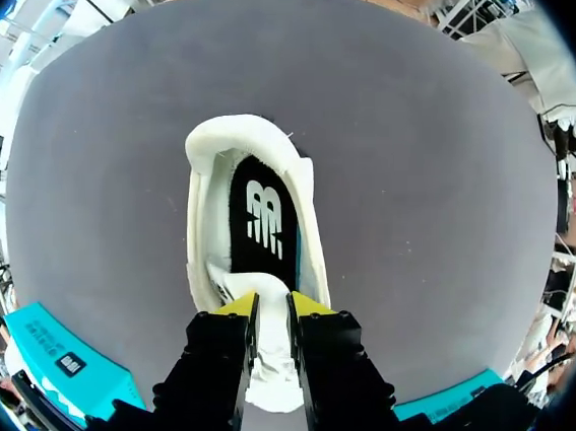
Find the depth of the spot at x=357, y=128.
Roughly 19.9 cm.
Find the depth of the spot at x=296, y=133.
Roughly 19.8 cm.
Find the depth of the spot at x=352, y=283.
Roughly 20.8 cm.
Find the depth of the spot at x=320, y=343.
Roughly 6.6 cm.
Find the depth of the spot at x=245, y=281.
Roughly 12.0 cm.
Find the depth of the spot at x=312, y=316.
Roughly 8.2 cm.
